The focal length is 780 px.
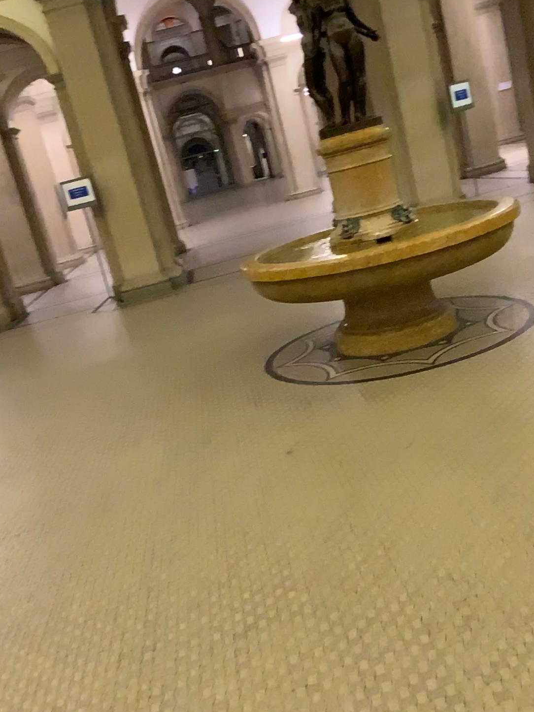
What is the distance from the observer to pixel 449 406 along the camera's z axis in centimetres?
416

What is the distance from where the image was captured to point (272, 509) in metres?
3.49

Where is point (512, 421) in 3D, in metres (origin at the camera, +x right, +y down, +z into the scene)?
(1.18, 0.31, 3.77)

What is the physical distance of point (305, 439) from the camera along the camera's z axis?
4.21 m

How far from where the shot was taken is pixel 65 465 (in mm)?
4700

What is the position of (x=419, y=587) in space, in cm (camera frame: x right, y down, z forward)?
(51, 77, 263)

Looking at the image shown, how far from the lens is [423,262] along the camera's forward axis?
4.74m

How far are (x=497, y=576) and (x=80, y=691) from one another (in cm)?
140

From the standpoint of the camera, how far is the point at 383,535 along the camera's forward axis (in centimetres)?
303

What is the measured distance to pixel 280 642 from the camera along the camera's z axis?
2.51m

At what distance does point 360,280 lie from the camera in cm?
469

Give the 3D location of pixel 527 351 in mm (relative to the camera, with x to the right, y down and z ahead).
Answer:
(1550, -29, 4654)

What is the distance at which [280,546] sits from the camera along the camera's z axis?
3.15 m

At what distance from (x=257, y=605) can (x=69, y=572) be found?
1.04 meters
